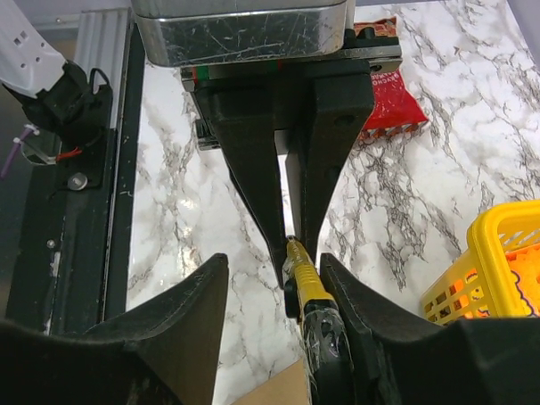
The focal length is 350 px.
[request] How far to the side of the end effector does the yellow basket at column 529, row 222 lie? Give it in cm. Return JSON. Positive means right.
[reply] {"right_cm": 19.7}
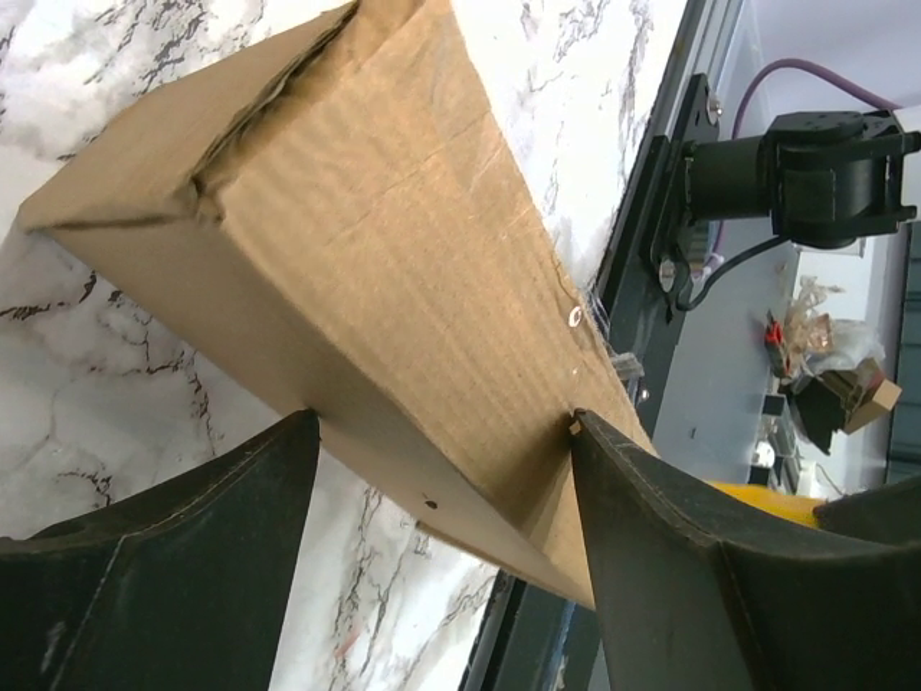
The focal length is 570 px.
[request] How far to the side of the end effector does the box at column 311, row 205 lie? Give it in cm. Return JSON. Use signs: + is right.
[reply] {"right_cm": -1.5}
